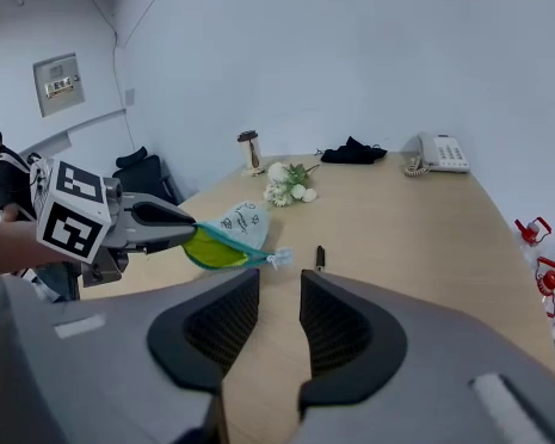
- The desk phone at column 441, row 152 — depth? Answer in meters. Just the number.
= 0.445
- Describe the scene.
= A light wooden table stands against a pale wall, holding white flowers, a cup with a brown lid, a dark cloth, a telephone and a small black item. Two dark gripper fingers fill the foreground, and another gripper with black-and-white markers reaches in from the left, holding a green and white item.
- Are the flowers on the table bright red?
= No, the flowers on the table are white with green leaves.
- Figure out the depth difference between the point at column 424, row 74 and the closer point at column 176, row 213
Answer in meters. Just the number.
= 0.151
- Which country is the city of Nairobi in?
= Nairobi is in Kenya.
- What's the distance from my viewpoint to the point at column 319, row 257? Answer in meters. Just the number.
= 0.336
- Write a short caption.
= Robot grippers at work over a desk
